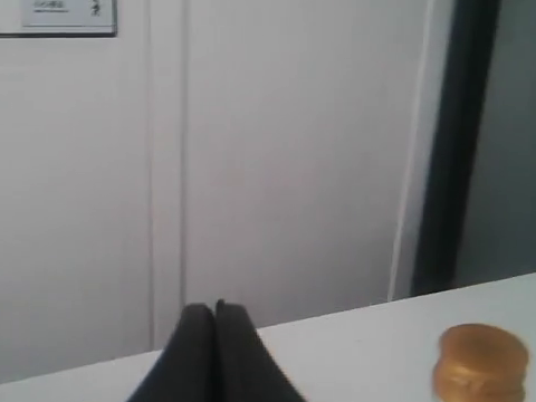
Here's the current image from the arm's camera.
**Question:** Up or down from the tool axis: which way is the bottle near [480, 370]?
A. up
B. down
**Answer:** B.

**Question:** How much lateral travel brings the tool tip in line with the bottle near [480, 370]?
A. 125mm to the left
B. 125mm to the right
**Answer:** B.

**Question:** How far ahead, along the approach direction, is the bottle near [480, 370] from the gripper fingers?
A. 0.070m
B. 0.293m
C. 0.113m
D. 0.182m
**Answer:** C.

